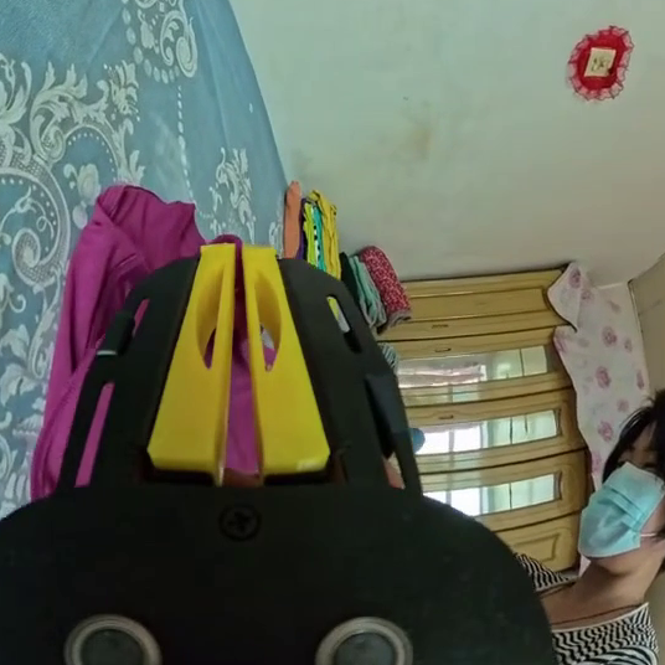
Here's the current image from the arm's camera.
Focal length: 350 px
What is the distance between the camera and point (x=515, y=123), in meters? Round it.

1.19 metres

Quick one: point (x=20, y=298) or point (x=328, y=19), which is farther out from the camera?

point (x=328, y=19)

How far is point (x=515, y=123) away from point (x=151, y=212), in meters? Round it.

1.46 metres

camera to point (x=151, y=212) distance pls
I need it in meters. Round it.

0.37 metres

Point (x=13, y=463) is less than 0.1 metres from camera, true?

no

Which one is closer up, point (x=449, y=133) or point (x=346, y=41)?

point (x=346, y=41)

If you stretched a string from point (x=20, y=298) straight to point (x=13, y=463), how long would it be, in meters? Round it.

0.14 metres

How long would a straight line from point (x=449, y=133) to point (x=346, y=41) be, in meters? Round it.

0.60 metres

